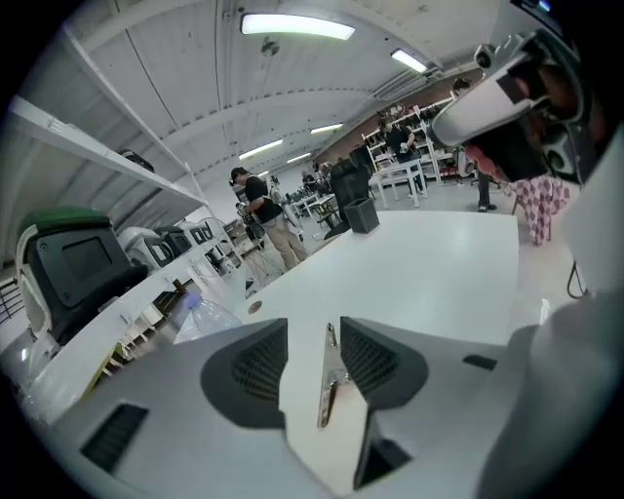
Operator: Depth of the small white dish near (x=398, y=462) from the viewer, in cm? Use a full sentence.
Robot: I can't find the small white dish in this picture.
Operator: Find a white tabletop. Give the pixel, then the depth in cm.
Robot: (x=440, y=273), 25.4cm
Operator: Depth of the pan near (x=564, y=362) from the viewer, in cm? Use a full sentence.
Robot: I don't see a pan.
